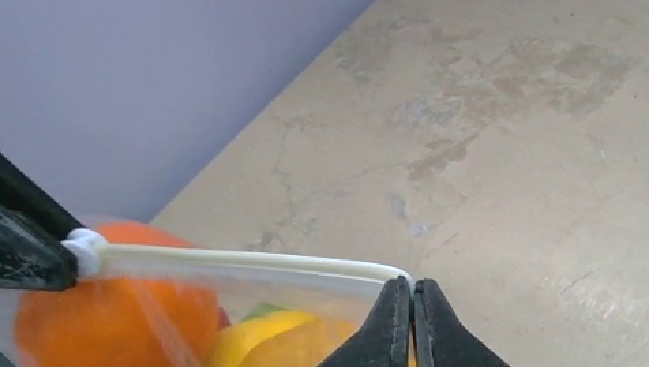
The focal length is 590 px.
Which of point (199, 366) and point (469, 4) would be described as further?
point (469, 4)

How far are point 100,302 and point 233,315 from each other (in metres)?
0.044

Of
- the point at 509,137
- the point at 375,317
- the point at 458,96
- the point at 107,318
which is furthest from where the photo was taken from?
the point at 458,96

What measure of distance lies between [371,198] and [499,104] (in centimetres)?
14.8

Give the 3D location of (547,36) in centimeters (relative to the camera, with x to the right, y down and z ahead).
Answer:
(22.0, -14.6, 56.2)

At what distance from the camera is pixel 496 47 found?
59.2 centimetres

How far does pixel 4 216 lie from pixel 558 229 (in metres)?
0.347

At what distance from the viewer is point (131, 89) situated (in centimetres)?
69.1

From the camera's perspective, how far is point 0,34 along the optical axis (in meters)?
0.611

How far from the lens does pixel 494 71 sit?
57.0 centimetres

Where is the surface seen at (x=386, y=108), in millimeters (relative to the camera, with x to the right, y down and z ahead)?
(67, -79, 622)

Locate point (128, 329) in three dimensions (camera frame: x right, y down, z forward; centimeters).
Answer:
(-6.5, 5.0, 21.3)

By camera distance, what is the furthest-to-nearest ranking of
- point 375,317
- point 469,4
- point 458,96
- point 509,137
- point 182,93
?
point 182,93, point 469,4, point 458,96, point 509,137, point 375,317

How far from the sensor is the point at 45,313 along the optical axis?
0.217 metres

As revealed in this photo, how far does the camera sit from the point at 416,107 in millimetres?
598

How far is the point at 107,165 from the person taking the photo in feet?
2.305

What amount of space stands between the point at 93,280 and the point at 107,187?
52.4 cm

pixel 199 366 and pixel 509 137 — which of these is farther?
pixel 509 137

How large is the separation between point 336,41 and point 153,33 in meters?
0.218

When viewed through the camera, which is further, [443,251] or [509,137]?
[509,137]

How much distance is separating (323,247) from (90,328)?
1.095 ft

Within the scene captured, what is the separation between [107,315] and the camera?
21.2 centimetres

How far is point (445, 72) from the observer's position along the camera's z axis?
0.609 metres
